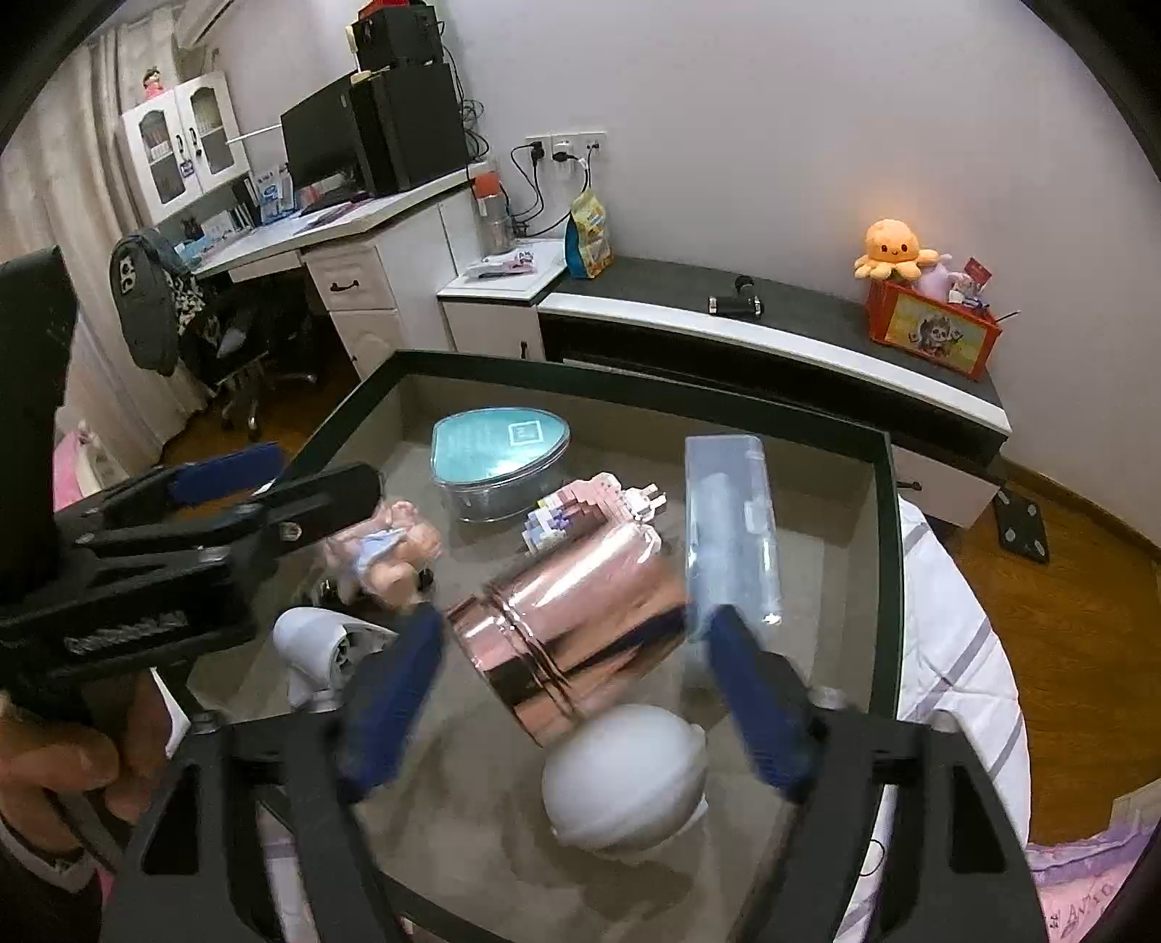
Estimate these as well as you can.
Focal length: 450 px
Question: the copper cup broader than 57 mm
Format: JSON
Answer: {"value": false}

